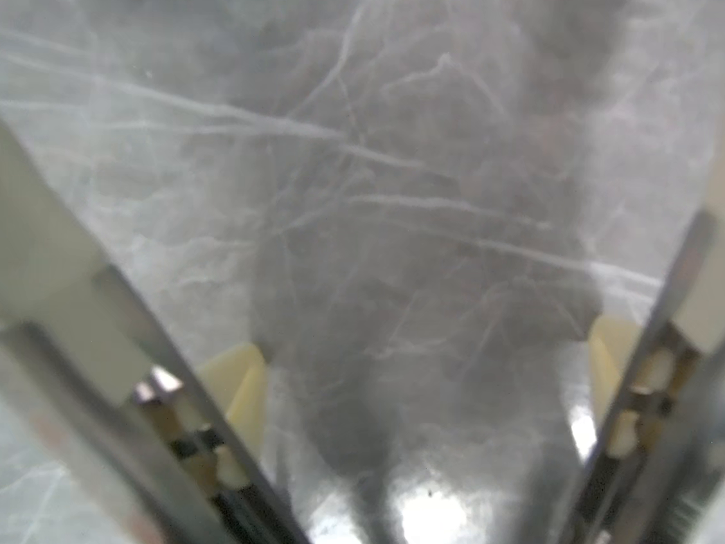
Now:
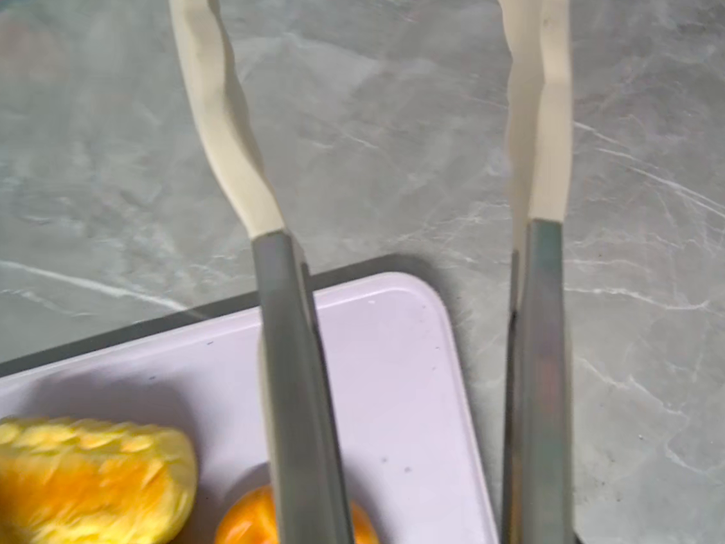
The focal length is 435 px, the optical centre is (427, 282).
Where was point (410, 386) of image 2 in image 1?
out of view
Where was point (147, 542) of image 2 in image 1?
out of view
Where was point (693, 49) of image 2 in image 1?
out of view
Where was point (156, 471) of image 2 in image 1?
out of view
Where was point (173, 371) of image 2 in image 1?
out of view
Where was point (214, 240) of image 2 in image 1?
out of view
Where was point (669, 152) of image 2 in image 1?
[576, 169]
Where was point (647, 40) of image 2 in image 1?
out of view
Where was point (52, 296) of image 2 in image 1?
out of view
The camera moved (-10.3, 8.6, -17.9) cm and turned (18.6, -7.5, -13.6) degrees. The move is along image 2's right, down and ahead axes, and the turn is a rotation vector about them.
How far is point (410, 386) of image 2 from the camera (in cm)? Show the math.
Match in image 1: out of view, so can't triangulate
Depth ≈ 25.9 cm
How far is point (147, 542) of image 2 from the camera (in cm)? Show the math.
Match in image 1: out of view, so can't triangulate
Depth ≈ 23.4 cm
